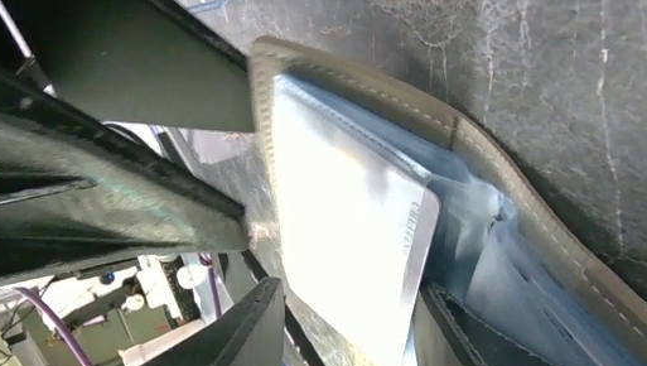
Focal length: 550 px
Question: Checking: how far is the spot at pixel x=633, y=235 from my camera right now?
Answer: roughly 87mm

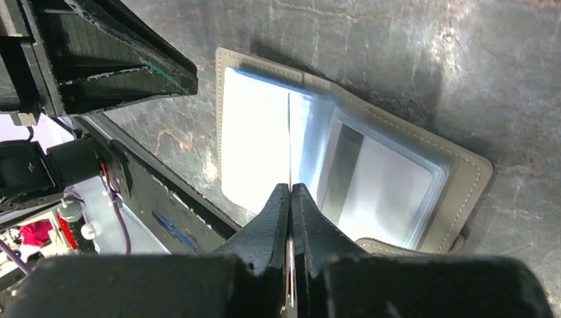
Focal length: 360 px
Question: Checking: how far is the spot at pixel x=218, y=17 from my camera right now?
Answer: roughly 232mm

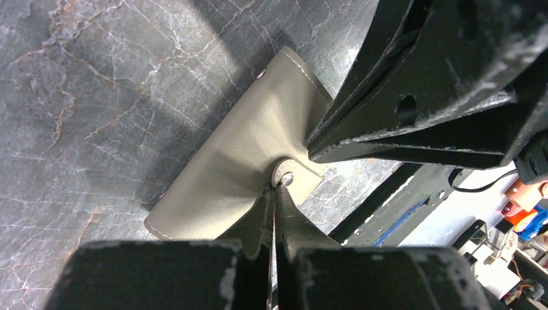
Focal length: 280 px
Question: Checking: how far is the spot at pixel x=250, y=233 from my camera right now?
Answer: roughly 85mm

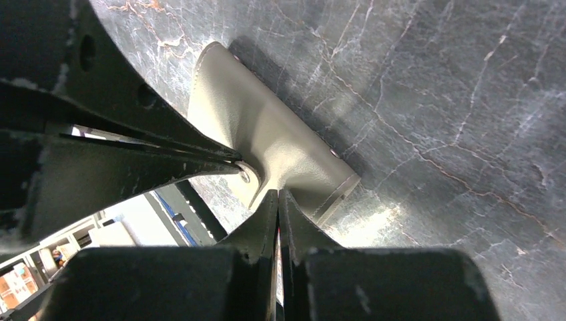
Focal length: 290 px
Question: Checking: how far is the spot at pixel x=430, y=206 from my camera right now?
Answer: roughly 114mm

